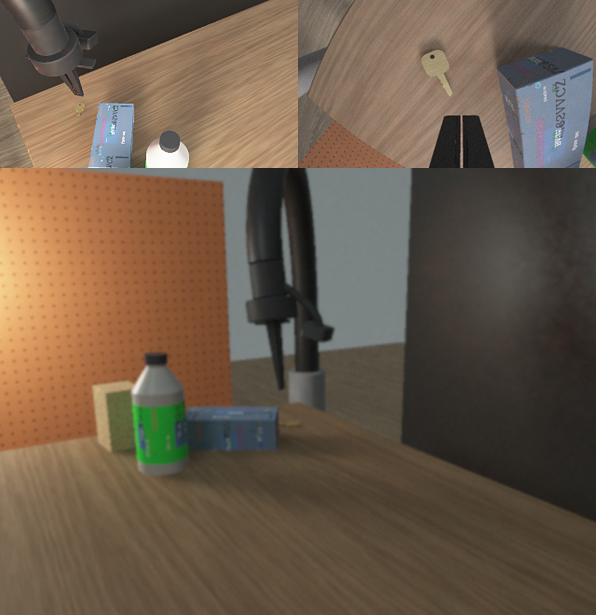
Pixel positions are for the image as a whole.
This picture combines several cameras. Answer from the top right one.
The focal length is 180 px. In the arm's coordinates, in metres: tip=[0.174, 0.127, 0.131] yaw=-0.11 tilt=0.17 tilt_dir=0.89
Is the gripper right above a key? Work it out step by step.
Key: pixel (437, 67)
Where the gripper would land: (454, 76)
Error right in the picture ~ -0.014 m
Error up in the picture ~ 0.011 m
Picture right, in the arm's axes = (cos(yaw), sin(yaw)) = (cos(-0.11), sin(-0.11)) = (0.994, -0.110)
Picture up, in the arm's axes = (-sin(yaw), cos(yaw)) = (0.110, 0.994)
Move = error right * picture right + error up * picture up = -0.014 * (0.994, -0.110) + 0.011 * (0.110, 0.994) = (-0.013, 0.012) m
Goal = tip + move = (0.174, 0.127) + (-0.013, 0.012) = (0.161, 0.139) m
Distance to move = sqrt((-0.013)**2 + 0.012**2) = 0.018 m
Lined up (within 0.02 m)? 0.018 < 0.02, so yes
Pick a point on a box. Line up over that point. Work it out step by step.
Box: pixel (547, 114)
Where the gripper would land: (454, 76)
Error right in the picture ~ 0.069 m
Error up in the picture ~ -0.018 m
Picture right, in the arm's axes = (cos(yaw), sin(yaw)) = (cos(-0.11), sin(-0.11)) = (0.994, -0.110)
Picture up, in the arm's axes = (-sin(yaw), cos(yaw)) = (0.110, 0.994)
Move = error right * picture right + error up * picture up = 0.069 * (0.994, -0.110) + (-0.018) * (0.110, 0.994) = (0.067, -0.025) m
Goal = tip + move = (0.174, 0.127) + (0.067, -0.025) = (0.241, 0.102) m
Distance to move = sqrt(0.067**2 + (-0.025)**2) = 0.072 m
Lined up before moving (within 0.02 m)? 0.072 >= 0.02, so no
